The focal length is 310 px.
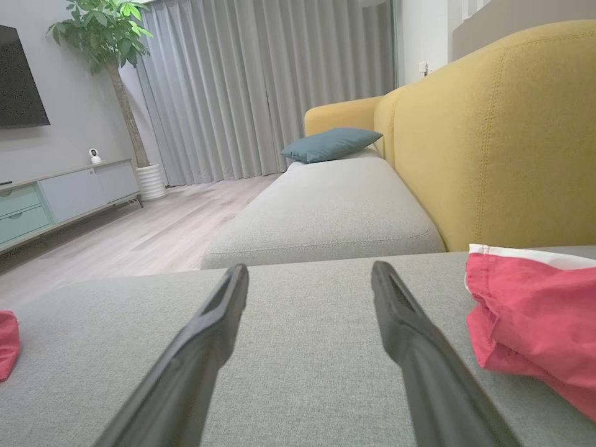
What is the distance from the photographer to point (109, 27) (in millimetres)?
2889

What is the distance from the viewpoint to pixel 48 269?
180.2 centimetres

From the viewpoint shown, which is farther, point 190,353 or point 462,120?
point 462,120

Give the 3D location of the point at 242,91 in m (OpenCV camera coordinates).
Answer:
(-0.646, -1.532, 3.708)

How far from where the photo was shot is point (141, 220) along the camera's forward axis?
8.716 ft

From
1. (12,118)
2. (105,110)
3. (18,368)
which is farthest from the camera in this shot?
(105,110)

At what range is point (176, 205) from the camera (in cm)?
296.3

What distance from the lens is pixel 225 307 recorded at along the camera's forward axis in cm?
8.6

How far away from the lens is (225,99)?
3.766 metres

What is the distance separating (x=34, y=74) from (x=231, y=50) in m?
1.888

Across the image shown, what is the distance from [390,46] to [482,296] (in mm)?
3740

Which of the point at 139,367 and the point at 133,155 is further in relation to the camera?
the point at 133,155

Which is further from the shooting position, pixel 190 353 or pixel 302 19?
pixel 302 19

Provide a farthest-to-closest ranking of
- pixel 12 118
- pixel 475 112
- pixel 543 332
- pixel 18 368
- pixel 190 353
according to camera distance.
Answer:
1. pixel 12 118
2. pixel 475 112
3. pixel 18 368
4. pixel 543 332
5. pixel 190 353

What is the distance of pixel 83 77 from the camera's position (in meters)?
3.048

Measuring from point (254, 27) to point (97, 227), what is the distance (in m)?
2.638

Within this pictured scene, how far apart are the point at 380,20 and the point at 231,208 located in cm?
252.6

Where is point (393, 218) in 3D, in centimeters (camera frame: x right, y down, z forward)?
(21.3, -1.1, 68.2)

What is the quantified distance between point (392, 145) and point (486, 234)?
1.172m

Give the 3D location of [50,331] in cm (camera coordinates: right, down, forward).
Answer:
(-32.9, 14.4, 39.6)

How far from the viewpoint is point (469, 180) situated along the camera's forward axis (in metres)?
0.543

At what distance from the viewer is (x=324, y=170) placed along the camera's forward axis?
53.45 inches

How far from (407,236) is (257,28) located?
363.2cm
